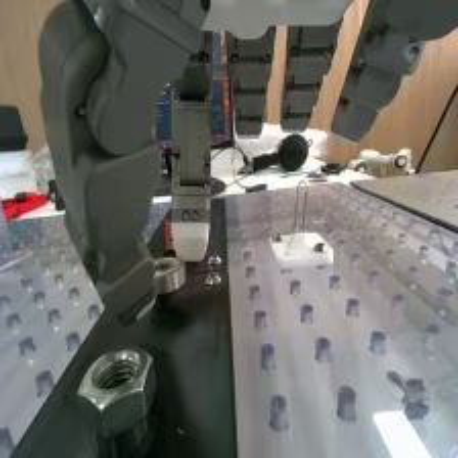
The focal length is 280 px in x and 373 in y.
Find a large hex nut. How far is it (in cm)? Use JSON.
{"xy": [119, 403], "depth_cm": 7.3}
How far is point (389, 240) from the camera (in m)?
0.213
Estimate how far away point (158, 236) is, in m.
0.246
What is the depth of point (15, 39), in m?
2.405
